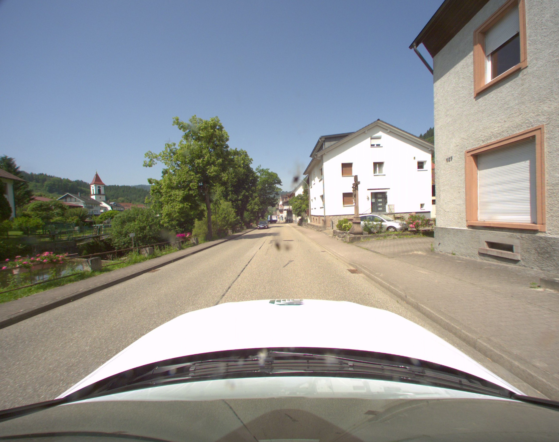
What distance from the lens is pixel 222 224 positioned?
27404 millimetres

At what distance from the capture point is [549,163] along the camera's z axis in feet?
14.4

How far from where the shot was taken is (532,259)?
4.67 meters

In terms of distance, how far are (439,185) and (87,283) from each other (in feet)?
36.9

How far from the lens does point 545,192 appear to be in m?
4.45

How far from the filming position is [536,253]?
15.1ft

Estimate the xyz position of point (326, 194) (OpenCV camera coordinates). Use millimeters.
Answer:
(4373, -2533, 21129)

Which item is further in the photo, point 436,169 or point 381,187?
point 381,187

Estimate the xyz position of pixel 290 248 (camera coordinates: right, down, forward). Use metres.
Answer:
(0.39, 1.54, 11.26)

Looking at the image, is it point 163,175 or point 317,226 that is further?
point 317,226

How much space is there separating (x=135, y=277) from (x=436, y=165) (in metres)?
10.9

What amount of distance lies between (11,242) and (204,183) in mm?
16035

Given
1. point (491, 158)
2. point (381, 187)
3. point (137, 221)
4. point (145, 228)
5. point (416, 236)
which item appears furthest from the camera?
point (145, 228)

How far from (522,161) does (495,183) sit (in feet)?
2.50

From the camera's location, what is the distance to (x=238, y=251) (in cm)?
1103

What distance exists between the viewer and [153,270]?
24.2ft

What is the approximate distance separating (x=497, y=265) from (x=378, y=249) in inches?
164

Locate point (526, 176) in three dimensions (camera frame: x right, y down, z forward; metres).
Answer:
(5.73, -1.01, 4.93)

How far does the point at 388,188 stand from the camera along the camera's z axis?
836 inches

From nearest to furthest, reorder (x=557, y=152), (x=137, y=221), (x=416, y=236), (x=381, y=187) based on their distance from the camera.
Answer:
(x=557, y=152) < (x=416, y=236) < (x=381, y=187) < (x=137, y=221)

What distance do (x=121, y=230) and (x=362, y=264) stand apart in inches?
1226

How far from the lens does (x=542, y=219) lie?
451 cm

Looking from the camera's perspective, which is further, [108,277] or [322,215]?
[322,215]
